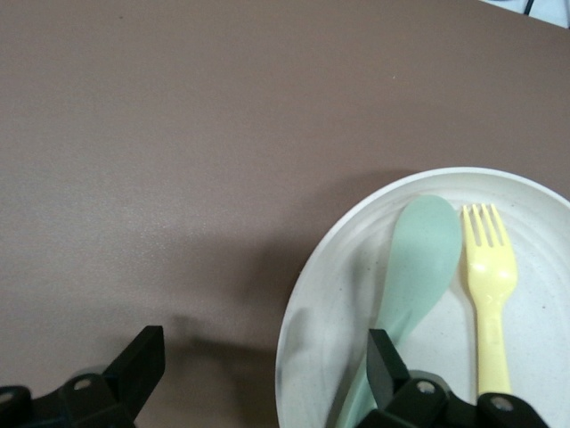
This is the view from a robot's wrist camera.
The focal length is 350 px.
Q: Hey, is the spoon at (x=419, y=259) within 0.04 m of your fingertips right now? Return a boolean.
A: False
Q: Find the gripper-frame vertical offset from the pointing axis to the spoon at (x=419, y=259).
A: Up 4.0 cm.
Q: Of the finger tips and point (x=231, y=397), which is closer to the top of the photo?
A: The finger tips.
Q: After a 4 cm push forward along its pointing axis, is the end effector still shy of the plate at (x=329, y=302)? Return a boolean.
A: False
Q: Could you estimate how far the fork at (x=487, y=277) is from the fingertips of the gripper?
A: About 12.2 cm.
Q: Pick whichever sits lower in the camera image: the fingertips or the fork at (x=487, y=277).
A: The fingertips.
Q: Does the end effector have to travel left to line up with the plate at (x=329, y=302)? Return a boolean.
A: False
